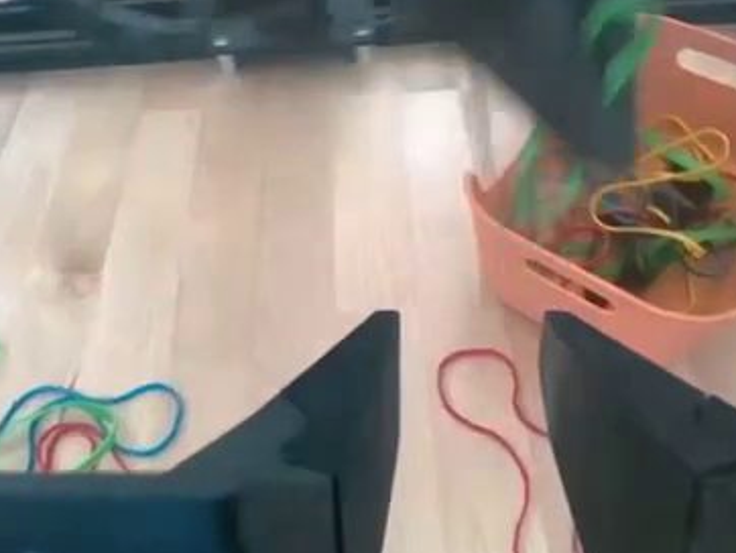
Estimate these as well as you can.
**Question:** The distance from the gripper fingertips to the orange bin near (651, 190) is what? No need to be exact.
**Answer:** The orange bin near (651, 190) lies roughly 317 millimeters from the fingertips.

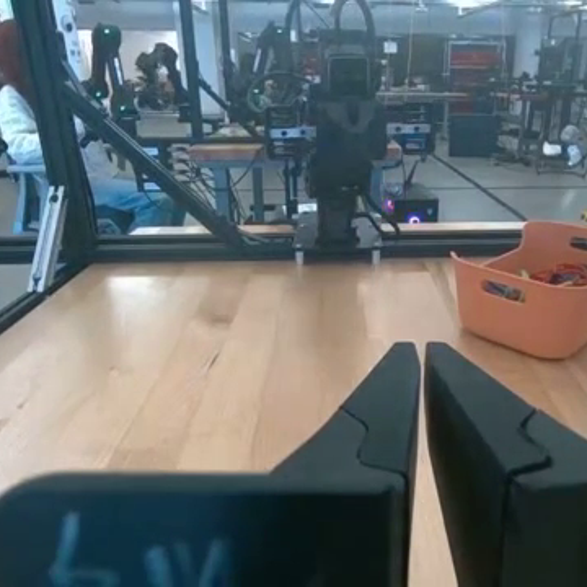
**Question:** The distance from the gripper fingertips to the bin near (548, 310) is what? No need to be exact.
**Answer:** The bin lies roughly 386 millimeters from the fingertips.

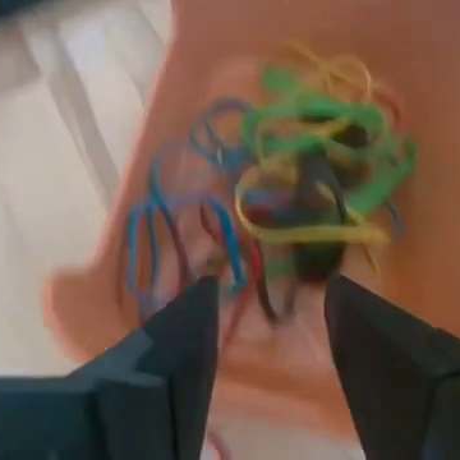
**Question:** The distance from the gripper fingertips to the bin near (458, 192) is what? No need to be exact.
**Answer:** The bin near (458, 192) lies roughly 103 millimeters from the fingertips.

